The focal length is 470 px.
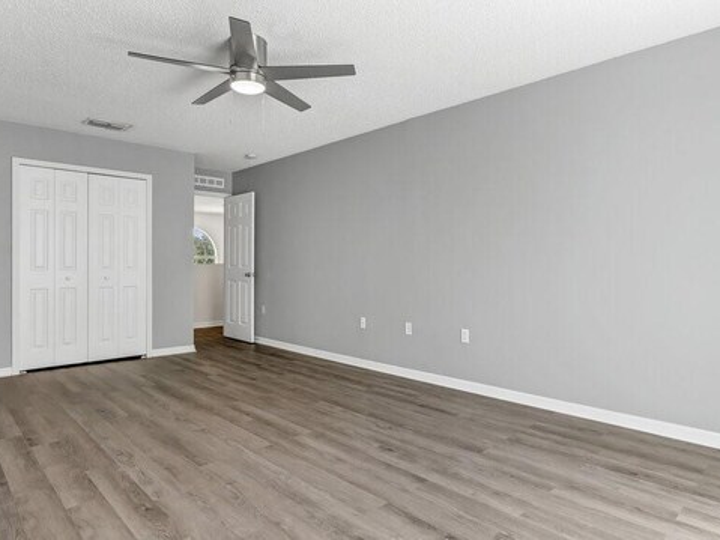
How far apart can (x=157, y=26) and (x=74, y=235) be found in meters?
3.28

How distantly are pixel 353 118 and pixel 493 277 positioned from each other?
7.02 feet

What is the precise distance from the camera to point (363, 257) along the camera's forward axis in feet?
17.9

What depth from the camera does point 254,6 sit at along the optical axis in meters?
2.74

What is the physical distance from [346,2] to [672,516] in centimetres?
314

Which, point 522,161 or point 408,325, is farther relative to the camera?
point 408,325

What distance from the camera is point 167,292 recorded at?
6.04 metres

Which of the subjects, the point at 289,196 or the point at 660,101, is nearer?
the point at 660,101

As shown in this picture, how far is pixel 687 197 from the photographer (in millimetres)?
3177

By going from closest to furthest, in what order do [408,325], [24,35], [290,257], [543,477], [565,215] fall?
[543,477] < [24,35] < [565,215] < [408,325] < [290,257]

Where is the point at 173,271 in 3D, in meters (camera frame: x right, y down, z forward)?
(-2.44, 0.02, 6.09)

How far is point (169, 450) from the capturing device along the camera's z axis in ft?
9.47

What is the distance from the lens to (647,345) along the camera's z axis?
3.34m

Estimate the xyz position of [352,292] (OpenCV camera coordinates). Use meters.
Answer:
(-0.09, 0.27, 5.57)

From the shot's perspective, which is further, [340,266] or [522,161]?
[340,266]

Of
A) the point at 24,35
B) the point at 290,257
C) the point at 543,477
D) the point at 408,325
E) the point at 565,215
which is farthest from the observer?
the point at 290,257

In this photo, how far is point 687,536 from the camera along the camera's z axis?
2.05 meters

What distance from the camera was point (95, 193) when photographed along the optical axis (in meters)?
5.43

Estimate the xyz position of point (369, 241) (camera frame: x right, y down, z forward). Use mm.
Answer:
(101, -327, 5370)

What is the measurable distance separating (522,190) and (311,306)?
3.10 metres

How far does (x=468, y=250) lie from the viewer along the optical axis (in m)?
4.39

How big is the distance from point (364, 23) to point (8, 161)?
4.23 metres

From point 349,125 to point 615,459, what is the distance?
3.86 metres
